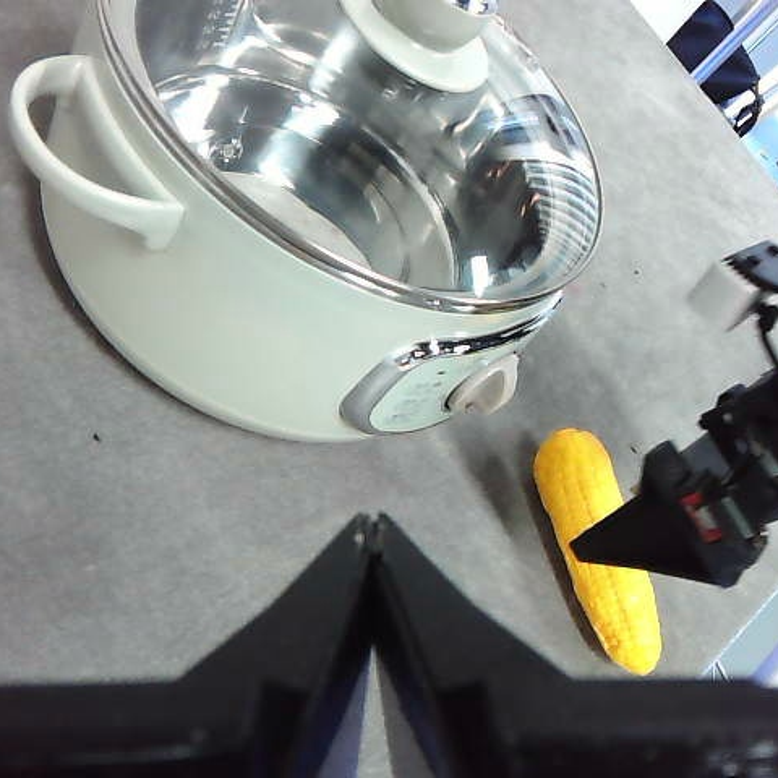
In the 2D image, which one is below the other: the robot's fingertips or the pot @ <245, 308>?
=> The robot's fingertips.
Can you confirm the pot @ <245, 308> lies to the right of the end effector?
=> No.
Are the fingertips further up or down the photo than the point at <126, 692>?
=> Up.
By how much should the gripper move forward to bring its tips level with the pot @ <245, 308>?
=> 0.153 metres.
